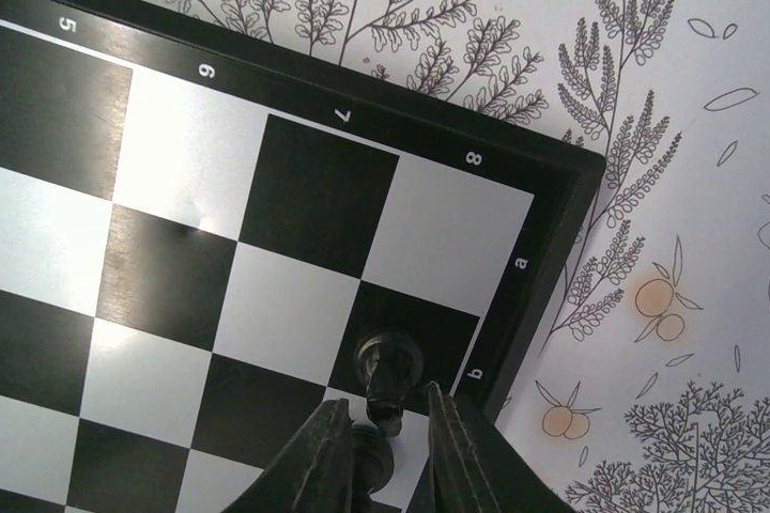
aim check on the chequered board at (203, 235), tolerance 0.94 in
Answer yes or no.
No

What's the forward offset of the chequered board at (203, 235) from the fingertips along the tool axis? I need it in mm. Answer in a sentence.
Along the tool axis, the chequered board at (203, 235) sits beyond the tool tip by 31 mm.

